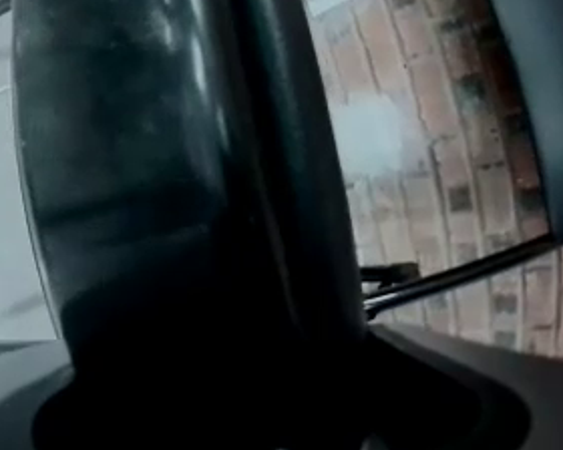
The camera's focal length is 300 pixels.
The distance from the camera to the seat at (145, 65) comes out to 66 millimetres.
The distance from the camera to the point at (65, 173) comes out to 69 millimetres.
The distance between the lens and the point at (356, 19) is 453 millimetres.
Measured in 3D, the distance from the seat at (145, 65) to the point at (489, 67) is 504 millimetres.
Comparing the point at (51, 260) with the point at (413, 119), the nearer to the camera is the point at (51, 260).
